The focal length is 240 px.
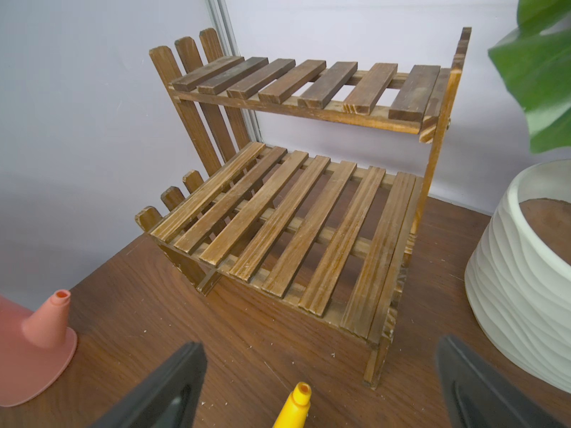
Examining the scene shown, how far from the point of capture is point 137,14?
0.48 metres

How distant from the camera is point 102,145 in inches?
19.44

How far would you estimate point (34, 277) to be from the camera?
48.4 cm

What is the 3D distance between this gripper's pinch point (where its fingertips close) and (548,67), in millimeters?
161

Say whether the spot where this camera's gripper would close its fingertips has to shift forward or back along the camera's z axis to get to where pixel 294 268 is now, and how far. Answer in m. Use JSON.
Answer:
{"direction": "forward", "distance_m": 0.143}

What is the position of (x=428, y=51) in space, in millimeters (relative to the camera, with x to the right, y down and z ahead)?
(219, -231, 345)

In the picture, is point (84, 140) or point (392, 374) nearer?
point (392, 374)

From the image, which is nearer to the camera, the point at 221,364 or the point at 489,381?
the point at 489,381

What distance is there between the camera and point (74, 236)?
0.51 meters

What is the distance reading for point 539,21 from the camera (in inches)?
4.54

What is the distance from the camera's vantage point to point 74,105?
1.472ft

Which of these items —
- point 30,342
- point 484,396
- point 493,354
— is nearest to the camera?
point 484,396

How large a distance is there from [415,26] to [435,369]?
1.451ft

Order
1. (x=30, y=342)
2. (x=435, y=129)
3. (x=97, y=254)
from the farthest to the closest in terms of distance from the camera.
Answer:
(x=97, y=254) → (x=30, y=342) → (x=435, y=129)

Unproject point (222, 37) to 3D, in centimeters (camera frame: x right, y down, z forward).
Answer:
(-14.4, -39.1, 58.9)

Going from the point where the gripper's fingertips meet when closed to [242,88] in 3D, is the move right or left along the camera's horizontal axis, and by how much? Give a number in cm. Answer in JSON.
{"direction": "left", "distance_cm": 5.1}

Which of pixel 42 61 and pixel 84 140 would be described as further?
pixel 84 140

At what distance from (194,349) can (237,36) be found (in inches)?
25.42

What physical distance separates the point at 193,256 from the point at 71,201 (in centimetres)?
35.5

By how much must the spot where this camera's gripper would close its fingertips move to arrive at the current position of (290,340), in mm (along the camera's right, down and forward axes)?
(-1, 119, 250)

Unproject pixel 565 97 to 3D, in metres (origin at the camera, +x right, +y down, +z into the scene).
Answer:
(0.124, -0.048, 0.093)

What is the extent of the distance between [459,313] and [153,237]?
0.41 m

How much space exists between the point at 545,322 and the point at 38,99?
2.317 ft

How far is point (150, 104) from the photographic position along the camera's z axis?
21.15 inches

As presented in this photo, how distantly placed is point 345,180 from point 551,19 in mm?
214

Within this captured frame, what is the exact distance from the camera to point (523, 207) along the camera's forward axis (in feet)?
0.85

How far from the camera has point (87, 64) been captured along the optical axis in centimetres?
44.6
